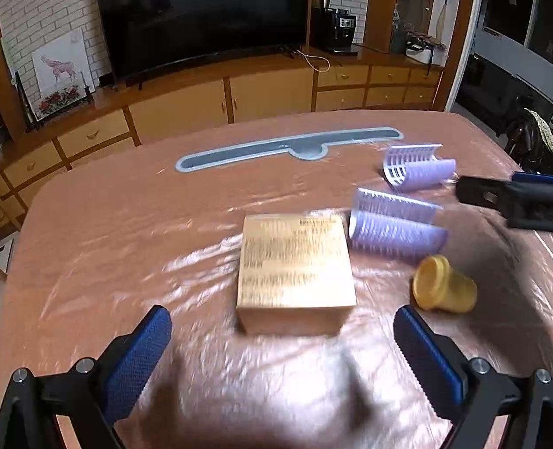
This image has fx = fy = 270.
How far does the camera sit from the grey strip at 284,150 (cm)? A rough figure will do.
27cm.
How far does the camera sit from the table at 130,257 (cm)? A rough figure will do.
18cm.
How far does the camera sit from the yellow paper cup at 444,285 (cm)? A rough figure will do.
14cm.
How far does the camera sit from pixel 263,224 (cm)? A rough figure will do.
14cm.
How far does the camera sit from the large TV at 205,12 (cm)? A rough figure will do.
108cm.
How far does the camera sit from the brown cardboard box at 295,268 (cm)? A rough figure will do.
13cm.
